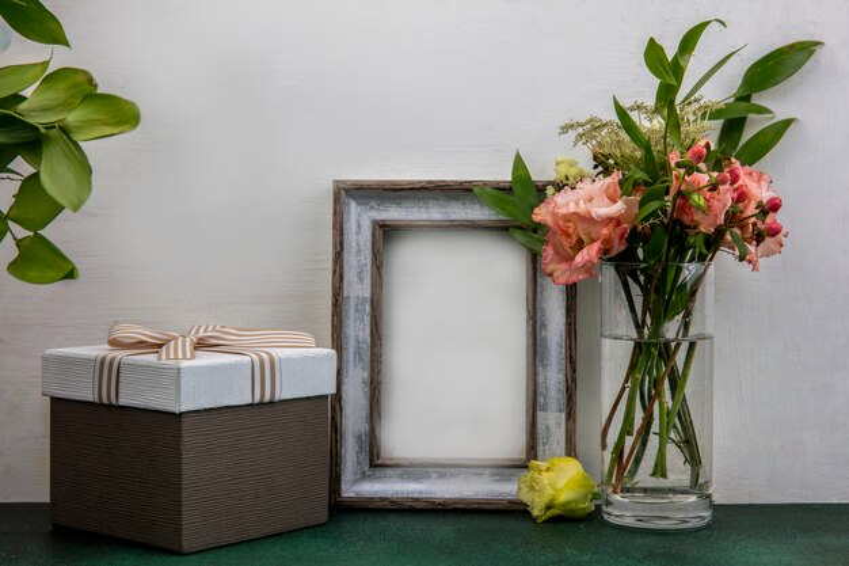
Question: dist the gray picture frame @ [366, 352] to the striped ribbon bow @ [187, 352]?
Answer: about 14.8 centimetres

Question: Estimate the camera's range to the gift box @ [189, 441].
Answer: about 99.8 centimetres

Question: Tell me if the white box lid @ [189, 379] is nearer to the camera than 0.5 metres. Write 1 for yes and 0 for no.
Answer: 0

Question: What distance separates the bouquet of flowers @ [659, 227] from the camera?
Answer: about 104.3 centimetres

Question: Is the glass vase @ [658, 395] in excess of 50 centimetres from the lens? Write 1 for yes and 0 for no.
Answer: 1

